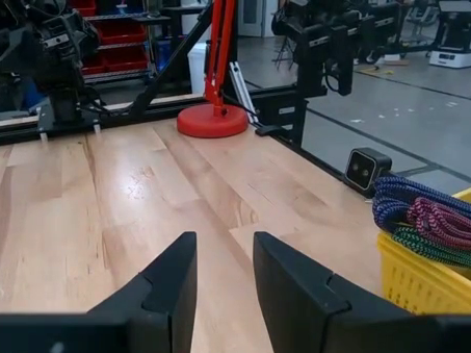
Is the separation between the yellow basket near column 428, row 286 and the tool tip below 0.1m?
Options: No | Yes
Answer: No
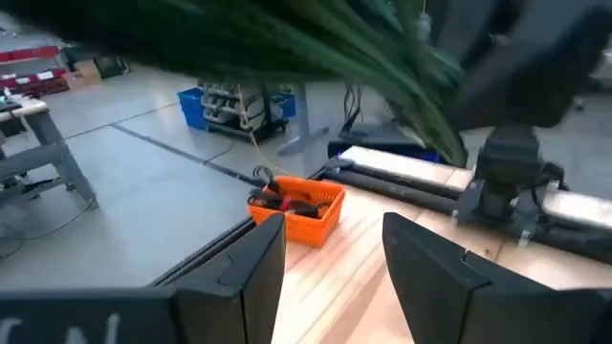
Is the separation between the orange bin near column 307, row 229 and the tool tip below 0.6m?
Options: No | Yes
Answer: Yes
